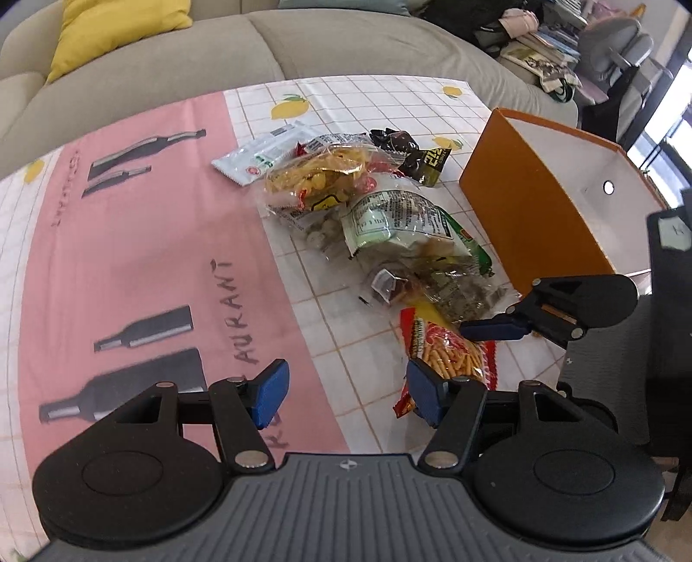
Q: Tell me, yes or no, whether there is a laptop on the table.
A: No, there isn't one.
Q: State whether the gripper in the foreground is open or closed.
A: The gripper is open, with its blue-tipped fingers spread apart.
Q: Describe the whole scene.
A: A pile of packaged snacks lies on a table covered with a pink and white cloth printed with bottles and lemons, beside an open orange box with a white interior. Black robot grippers with blue tips reach in from the bottom and right. A beige sofa with a yellow cushion is in the background.
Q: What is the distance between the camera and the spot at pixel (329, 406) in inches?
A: 9.2 inches
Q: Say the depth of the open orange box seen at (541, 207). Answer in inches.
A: 9.6 inches
